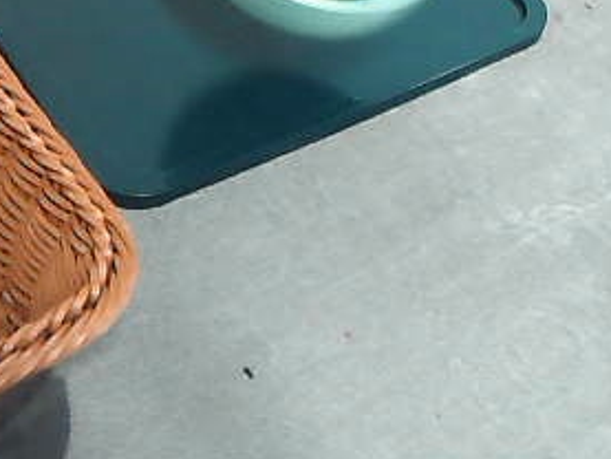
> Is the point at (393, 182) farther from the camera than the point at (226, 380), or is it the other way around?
point at (393, 182)
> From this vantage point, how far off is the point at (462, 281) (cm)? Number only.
43.3
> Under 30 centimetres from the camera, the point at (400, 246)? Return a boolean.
False
